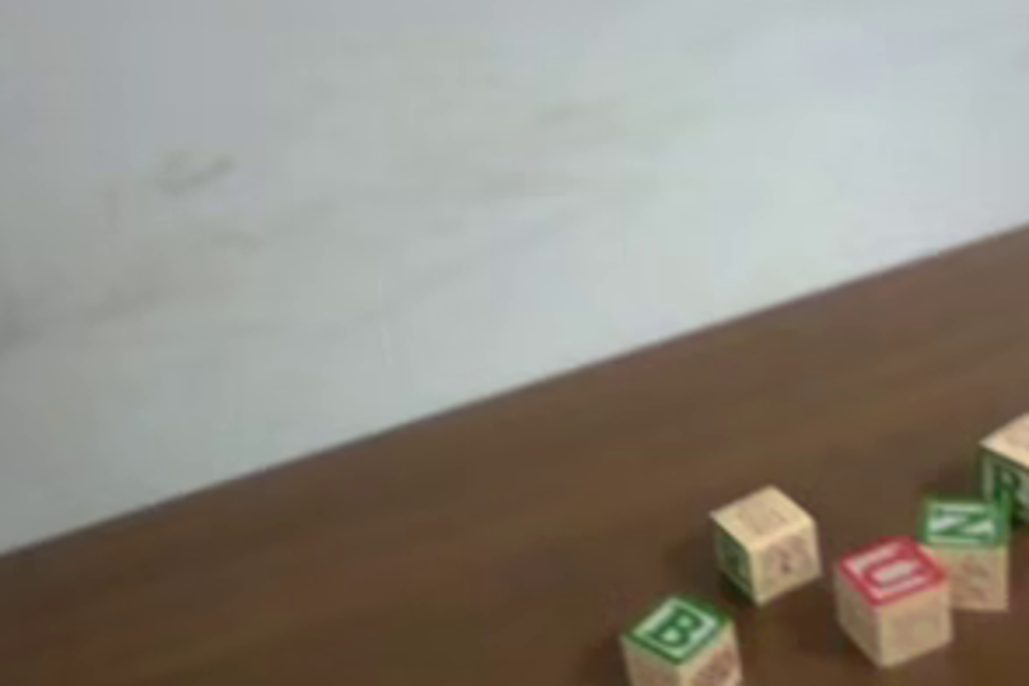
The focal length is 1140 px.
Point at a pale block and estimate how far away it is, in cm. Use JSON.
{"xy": [764, 530], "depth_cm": 45.0}
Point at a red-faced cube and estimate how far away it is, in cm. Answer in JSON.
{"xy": [890, 582], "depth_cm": 40.8}
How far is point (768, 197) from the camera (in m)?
0.628
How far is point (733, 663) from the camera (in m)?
0.420
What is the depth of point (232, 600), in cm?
55.0
